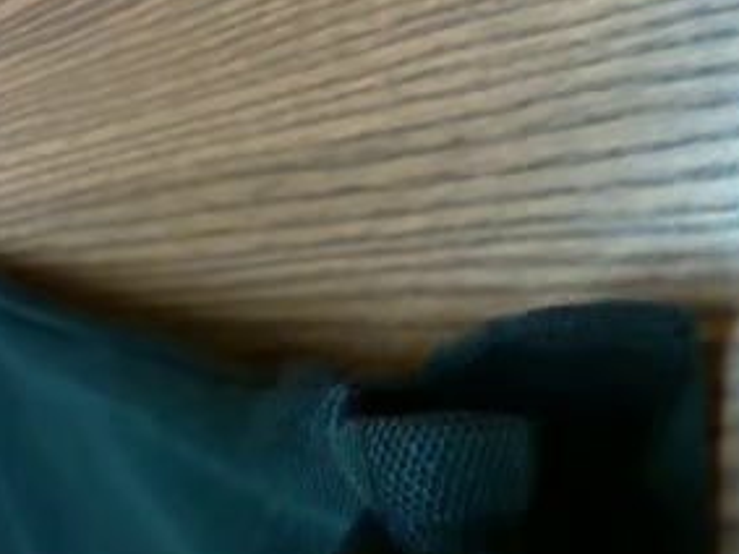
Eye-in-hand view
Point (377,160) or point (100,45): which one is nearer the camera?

point (377,160)

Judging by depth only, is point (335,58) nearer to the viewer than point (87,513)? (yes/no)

yes

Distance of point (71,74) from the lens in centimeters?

around 22.5 cm

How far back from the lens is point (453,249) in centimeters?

around 15.3 cm

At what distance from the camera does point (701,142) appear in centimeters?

around 12.3 cm

